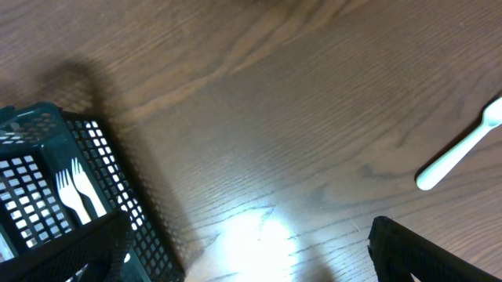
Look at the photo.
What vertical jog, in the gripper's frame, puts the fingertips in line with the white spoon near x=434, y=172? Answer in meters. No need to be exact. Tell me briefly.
The gripper should go 0.10 m down.
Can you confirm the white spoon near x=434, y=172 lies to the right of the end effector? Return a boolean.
true
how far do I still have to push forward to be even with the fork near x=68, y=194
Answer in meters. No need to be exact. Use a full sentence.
Projected onto the approach axis, the distance from the fingertips to the fork near x=68, y=194 comes to 0.21 m.
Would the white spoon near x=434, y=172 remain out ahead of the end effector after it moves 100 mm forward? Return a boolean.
true
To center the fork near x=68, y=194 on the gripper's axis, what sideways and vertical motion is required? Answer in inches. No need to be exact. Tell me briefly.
Shift 10 in to the left and 5 in down.
